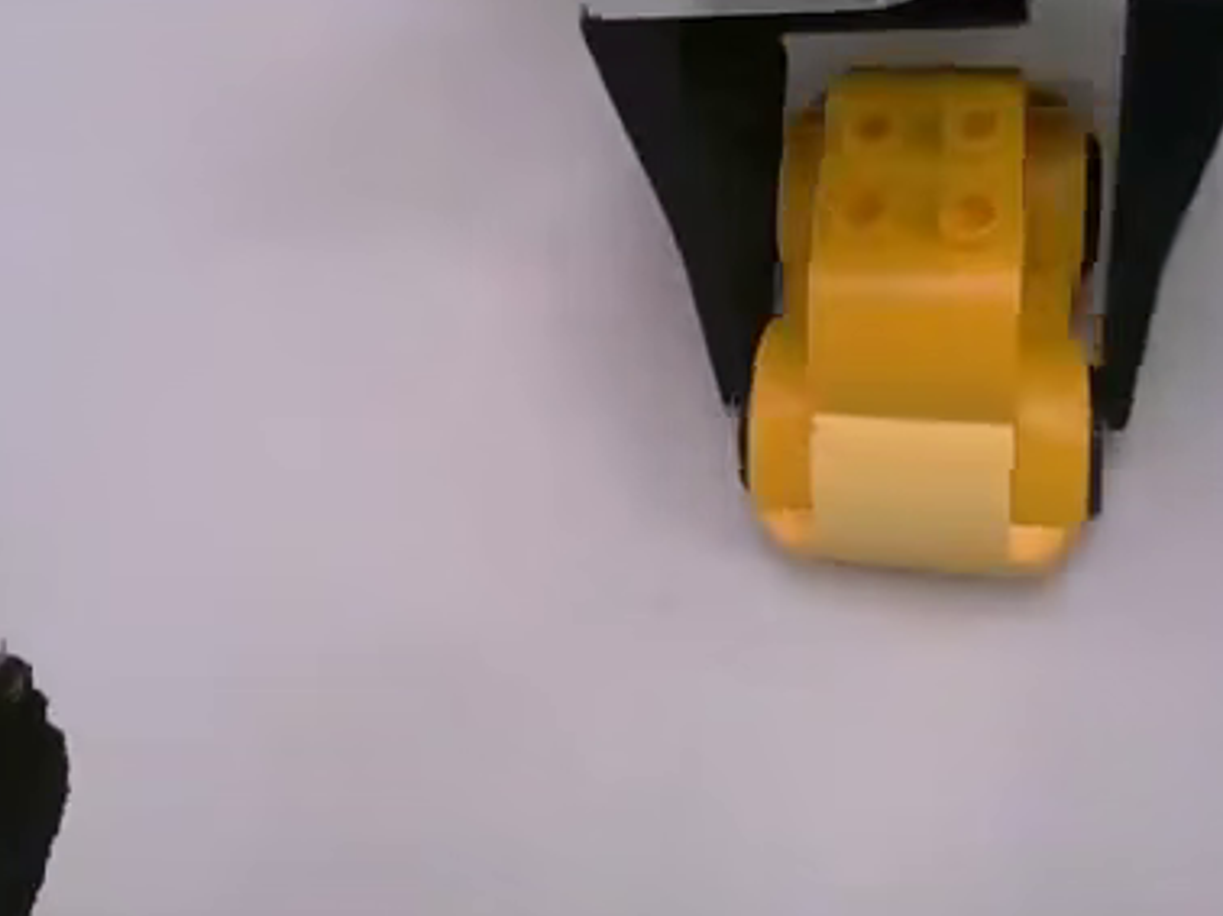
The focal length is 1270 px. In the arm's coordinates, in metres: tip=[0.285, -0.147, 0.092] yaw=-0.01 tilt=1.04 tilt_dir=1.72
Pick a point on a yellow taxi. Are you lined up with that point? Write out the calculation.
Yellow taxi: pixel (923, 296)
Spot straight below the gripper: (873, 910)
Gap right in the image: about 0.021 m
Gap up in the image: about 0.078 m
Image right, in the arm's axes = (cos(yaw), sin(yaw)) = (cos(-0.01), sin(-0.01)) = (1.000, -0.010)
Image up, in the arm's axes = (-sin(yaw), cos(yaw)) = (0.010, 1.000)
Move = gap right * image right + gap up * image up = 0.021 * (1.000, -0.010) + 0.078 * (0.010, 1.000) = (0.022, 0.078) m
Goal = tip + move = (0.285, -0.147) + (0.022, 0.078) = (0.307, -0.069) m
Distance to move = sqrt(0.022^2 + 0.078^2) = 0.081 m
Lined up (within 0.02 m)? 0.081 >= 0.02, so no
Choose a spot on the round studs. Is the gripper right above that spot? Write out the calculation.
Round studs: pixel (978, 215)
Spot straight below the gripper: (873, 910)
Gap right in the image: about 0.031 m
Gap up in the image: about 0.089 m
Image right, in the arm's axes = (cos(yaw), sin(yaw)) = (cos(-0.01), sin(-0.01)) = (1.000, -0.010)
Image up, in the arm's axes = (-sin(yaw), cos(yaw)) = (0.010, 1.000)
Move = gap right * image right + gap up * image up = 0.031 * (1.000, -0.010) + 0.089 * (0.010, 1.000) = (0.032, 0.089) m
Goal = tip + move = (0.285, -0.147) + (0.032, 0.089) = (0.317, -0.058) m
Distance to move = sqrt(0.032^2 + 0.089^2) = 0.095 m
Lined up (within 0.02 m)? 0.095 >= 0.02, so no
